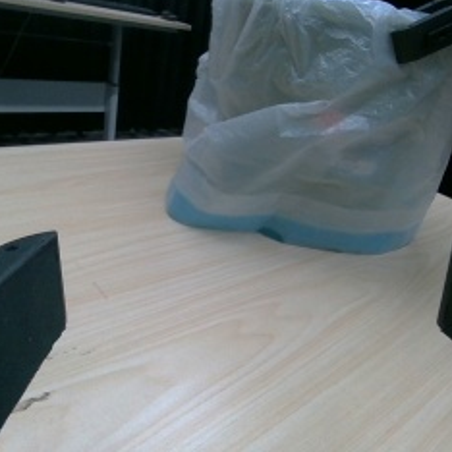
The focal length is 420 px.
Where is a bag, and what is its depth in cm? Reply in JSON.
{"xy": [306, 134], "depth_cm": 33.6}
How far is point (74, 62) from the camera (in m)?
2.017
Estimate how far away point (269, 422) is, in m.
0.220
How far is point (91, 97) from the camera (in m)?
2.063
